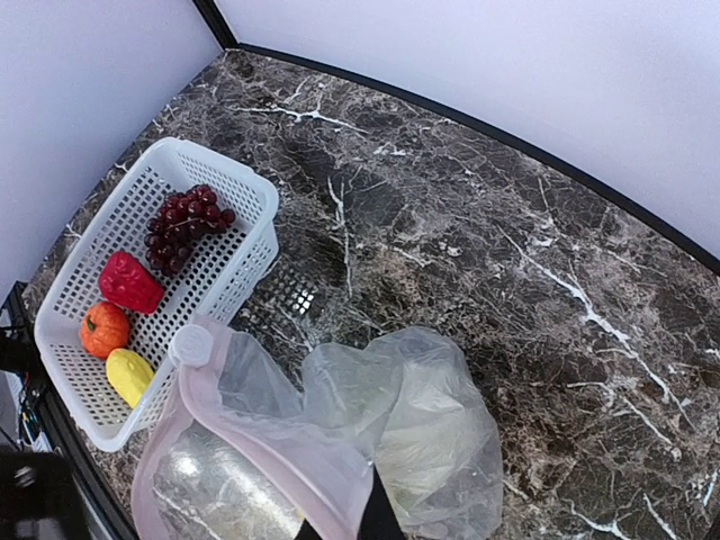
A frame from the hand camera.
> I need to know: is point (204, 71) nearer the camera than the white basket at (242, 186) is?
no
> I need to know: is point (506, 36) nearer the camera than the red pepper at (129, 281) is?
yes
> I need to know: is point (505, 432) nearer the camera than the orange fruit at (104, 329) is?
yes
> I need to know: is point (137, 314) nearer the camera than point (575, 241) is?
no
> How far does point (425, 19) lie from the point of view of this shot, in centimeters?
40 centimeters
